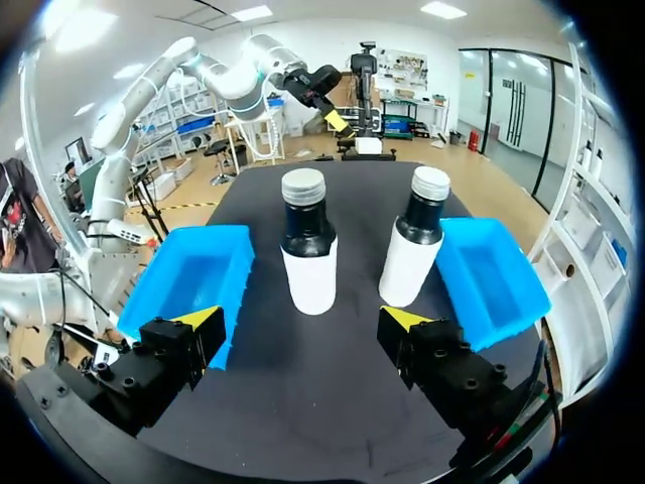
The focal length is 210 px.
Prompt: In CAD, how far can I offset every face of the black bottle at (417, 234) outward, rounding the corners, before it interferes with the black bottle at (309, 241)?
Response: 6.6 cm

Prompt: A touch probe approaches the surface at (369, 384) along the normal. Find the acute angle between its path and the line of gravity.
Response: 0 deg

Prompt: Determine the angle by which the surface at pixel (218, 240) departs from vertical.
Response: 7 deg

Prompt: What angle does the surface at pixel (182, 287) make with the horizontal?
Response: 3 deg

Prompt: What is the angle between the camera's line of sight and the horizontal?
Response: 43 deg

